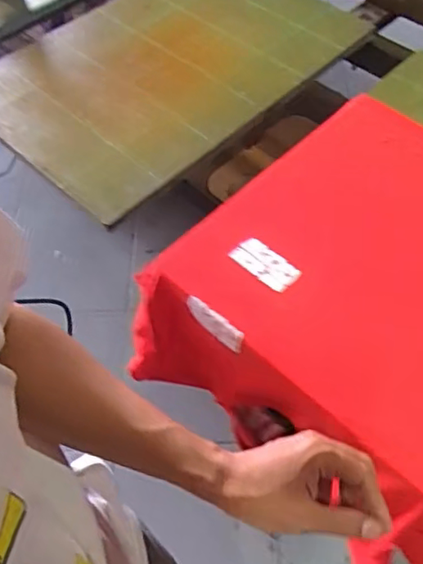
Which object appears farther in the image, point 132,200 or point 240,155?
point 240,155

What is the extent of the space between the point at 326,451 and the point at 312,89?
1422 millimetres

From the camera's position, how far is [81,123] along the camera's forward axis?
85.6cm

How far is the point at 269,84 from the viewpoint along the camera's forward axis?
2.839ft

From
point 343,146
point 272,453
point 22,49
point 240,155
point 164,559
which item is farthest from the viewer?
point 240,155

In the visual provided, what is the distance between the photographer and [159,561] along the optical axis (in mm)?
727

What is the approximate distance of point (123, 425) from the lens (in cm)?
49.0

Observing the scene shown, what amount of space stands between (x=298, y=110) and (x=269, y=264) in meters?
1.194

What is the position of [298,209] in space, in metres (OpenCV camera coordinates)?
(0.122, -0.101, 0.802)

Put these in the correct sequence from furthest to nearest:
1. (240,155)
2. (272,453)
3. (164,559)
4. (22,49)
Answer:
1. (240,155)
2. (22,49)
3. (164,559)
4. (272,453)

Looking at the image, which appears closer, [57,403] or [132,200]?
[57,403]

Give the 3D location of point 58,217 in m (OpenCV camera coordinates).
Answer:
(-0.468, -0.201, 1.805)

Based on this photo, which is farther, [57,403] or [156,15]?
[156,15]

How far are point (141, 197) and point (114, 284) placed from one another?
1.041m

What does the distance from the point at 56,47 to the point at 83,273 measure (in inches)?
37.94

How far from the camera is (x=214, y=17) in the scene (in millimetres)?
974

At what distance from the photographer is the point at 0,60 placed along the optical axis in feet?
3.068

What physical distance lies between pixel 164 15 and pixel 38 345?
713mm

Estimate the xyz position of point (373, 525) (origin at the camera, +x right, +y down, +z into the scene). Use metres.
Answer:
(0.128, 0.191, 0.469)

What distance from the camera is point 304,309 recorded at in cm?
77.8

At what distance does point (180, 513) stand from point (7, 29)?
1100mm

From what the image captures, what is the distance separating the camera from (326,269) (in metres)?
0.782

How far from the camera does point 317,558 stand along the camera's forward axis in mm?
1369
